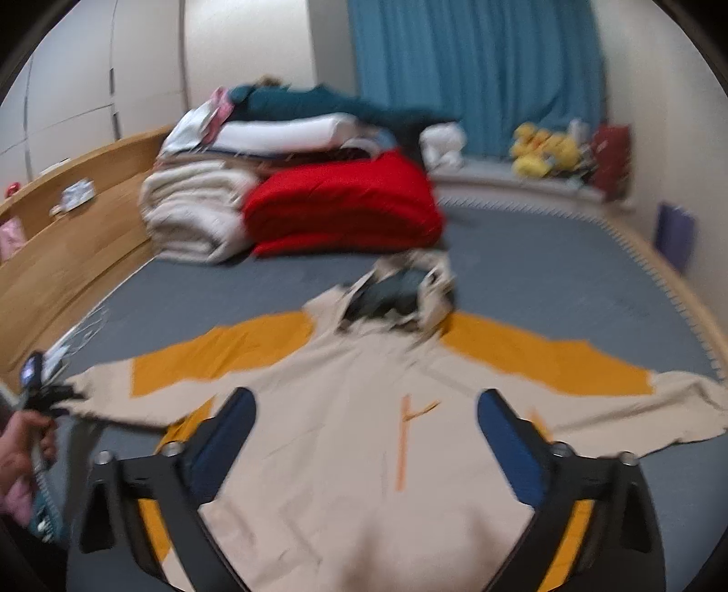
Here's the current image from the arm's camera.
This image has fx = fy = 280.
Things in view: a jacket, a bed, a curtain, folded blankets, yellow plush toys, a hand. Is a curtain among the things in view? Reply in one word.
140 centimeters: is the red blanket seen at (341, 205) farther than that from the camera? Write 1 for yes and 0 for no.
0
Which is at a greater distance from the camera, the spot at (272, 426) or the spot at (159, 362)? Use a full sentence.
Between the spot at (272, 426) and the spot at (159, 362), the one lying at greater depth is the spot at (159, 362).
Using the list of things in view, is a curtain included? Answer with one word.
Yes
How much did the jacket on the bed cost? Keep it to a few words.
Can't tell from the photo.
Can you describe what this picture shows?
A beige and orange jacket is spread out on a grey-blue bed in front of two dark gripper arms, with folded bedding piled up behind it and a blue curtain in the background.
Please tell me the depth of the grey mattress seen at (547, 273) as seen from the camera. Roughly is fine. Use a full sentence.
The grey mattress seen at (547, 273) has a depth from the camera of 59 centimeters.
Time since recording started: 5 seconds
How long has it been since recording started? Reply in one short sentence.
It has been 5 seconds since recording started.
